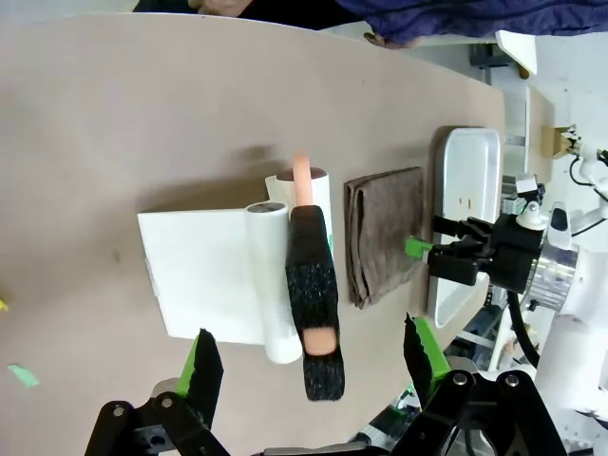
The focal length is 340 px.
### The spot at pixel (330, 255) — depth? Give it in inches.
Approx. 5.9 inches

### The spot at pixel (242, 329) — depth? Give it in inches.
Approx. 9.4 inches

### The spot at pixel (172, 261) — depth? Give it in inches.
Approx. 9.0 inches

### The spot at pixel (82, 389) — depth? Give it in inches.
Approx. 8.2 inches

### The spot at pixel (470, 81) — depth? Give it in inches.
Approx. 22.3 inches

### The spot at pixel (592, 136) — depth? Give it in inches.
Approx. 98.0 inches

